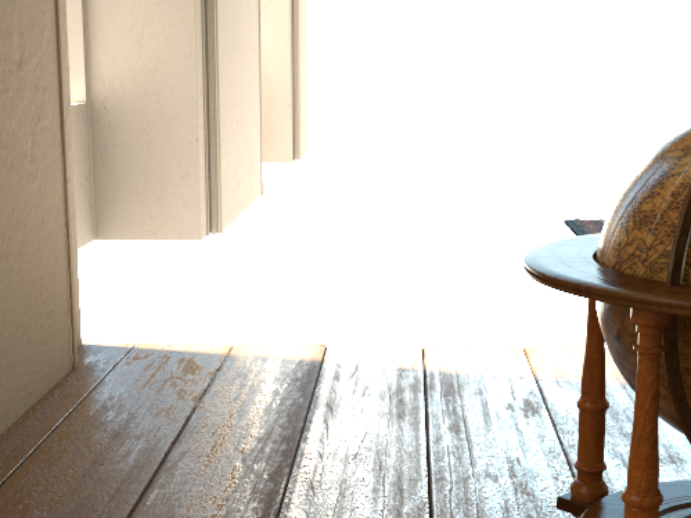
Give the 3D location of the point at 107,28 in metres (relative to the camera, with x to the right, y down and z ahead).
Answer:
(-1.94, -1.87, 10.07)

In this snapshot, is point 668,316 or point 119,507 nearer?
point 668,316

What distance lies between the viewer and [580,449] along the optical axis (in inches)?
142

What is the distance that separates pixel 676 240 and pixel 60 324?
12.1 feet

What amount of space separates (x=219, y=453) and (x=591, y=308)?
5.81ft

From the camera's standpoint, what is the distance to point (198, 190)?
1024 cm

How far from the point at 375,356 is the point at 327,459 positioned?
1.65 meters

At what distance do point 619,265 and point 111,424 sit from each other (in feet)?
8.98

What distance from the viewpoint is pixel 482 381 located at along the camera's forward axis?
577 centimetres

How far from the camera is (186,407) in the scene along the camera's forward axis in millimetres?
5314

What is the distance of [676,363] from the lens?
2.82 m

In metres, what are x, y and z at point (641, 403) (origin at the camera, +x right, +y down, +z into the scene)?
(0.67, 0.33, 2.76)

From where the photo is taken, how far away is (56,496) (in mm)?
4222

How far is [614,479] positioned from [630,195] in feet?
5.51

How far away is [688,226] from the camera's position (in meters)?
2.79

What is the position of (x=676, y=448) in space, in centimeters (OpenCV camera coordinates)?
(129, 74, 475)

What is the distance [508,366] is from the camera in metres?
6.05

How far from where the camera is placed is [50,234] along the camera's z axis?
5.64 metres

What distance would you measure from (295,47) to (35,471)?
14270 mm
